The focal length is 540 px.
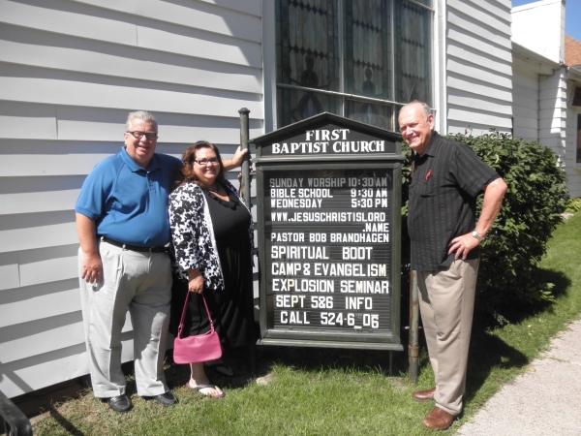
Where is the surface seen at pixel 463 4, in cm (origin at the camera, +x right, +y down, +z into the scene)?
(250, -309, 783)

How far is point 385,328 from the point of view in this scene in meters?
3.78

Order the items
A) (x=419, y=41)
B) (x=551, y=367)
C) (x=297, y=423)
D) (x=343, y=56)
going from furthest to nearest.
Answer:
(x=419, y=41) → (x=343, y=56) → (x=551, y=367) → (x=297, y=423)

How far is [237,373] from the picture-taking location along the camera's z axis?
13.6ft

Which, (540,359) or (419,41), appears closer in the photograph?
(540,359)

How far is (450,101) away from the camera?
7672 mm

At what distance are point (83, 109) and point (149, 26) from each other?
848mm

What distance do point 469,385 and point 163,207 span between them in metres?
2.47

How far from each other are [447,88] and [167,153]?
4851 millimetres

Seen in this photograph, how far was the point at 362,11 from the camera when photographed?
621 cm

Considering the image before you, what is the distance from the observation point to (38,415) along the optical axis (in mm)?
3504

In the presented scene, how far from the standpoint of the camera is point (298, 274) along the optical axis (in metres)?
3.85

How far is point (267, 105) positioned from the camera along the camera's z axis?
16.0 ft

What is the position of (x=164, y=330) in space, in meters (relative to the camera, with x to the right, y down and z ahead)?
(-0.84, 0.75, 3.62)

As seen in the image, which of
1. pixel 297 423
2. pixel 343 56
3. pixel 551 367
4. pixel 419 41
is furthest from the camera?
pixel 419 41

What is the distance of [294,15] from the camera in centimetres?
532

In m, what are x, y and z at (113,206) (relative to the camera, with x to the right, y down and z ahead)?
(-1.08, -0.07, 3.31)

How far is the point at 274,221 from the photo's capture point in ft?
12.5

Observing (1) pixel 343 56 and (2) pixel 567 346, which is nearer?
(2) pixel 567 346

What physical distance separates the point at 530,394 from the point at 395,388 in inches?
36.2

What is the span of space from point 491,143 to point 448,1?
11.8 ft

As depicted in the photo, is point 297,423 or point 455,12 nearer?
point 297,423

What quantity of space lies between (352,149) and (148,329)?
1.81 m
